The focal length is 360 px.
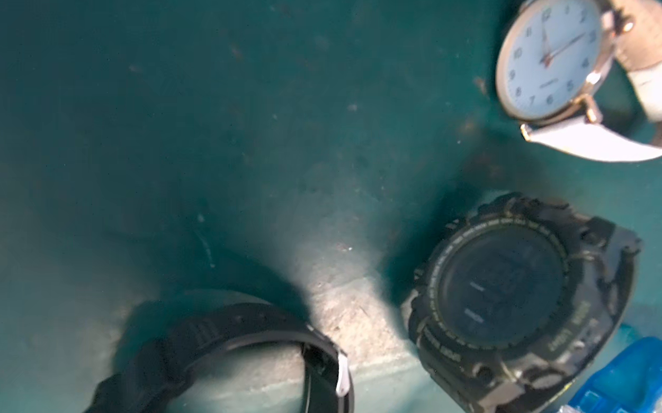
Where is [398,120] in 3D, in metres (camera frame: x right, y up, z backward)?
(0.020, 0.024, -0.113)

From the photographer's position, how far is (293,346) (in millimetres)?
118

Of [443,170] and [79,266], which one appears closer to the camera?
[79,266]

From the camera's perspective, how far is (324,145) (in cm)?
10.9

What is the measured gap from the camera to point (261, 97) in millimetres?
102

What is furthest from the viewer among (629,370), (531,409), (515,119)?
(629,370)

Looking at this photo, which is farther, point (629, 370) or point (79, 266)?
point (629, 370)

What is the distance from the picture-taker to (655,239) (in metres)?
0.15

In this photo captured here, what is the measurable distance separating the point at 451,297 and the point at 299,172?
58 millimetres

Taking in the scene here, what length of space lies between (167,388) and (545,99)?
124 millimetres

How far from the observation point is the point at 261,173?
0.346ft

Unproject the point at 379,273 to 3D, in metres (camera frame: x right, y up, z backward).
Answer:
(0.017, -0.022, -0.122)

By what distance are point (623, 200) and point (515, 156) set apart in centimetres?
5.5

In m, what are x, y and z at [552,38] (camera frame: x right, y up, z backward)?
(0.059, 0.041, -0.104)

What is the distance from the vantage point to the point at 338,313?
120 mm

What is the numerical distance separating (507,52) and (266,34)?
0.227ft

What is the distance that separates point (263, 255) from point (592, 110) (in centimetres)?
9.8

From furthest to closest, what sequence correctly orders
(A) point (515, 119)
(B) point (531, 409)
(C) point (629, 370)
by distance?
(C) point (629, 370) > (A) point (515, 119) > (B) point (531, 409)

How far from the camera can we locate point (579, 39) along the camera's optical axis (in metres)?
0.10

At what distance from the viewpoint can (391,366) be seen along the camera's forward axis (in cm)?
13.0

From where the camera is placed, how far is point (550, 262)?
0.301 feet

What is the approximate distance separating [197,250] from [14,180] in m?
0.05

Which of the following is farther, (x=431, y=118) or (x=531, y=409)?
(x=431, y=118)
